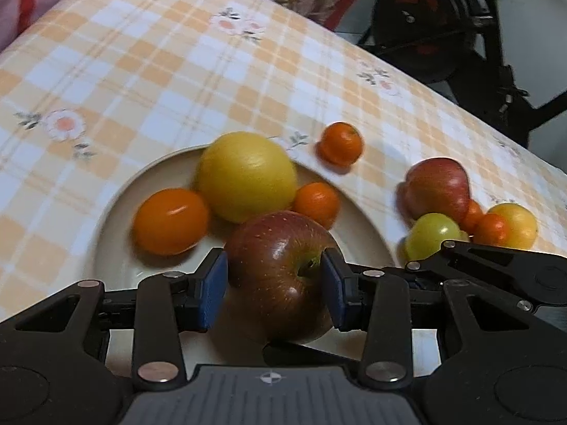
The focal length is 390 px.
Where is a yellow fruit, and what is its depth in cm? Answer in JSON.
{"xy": [247, 177], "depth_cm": 21.4}
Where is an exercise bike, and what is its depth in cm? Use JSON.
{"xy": [428, 13], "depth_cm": 130.3}
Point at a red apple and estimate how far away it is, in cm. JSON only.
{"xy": [273, 251], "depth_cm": 15.6}
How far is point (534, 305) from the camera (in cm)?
14.1
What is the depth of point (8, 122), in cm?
21.9
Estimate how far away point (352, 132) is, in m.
0.319
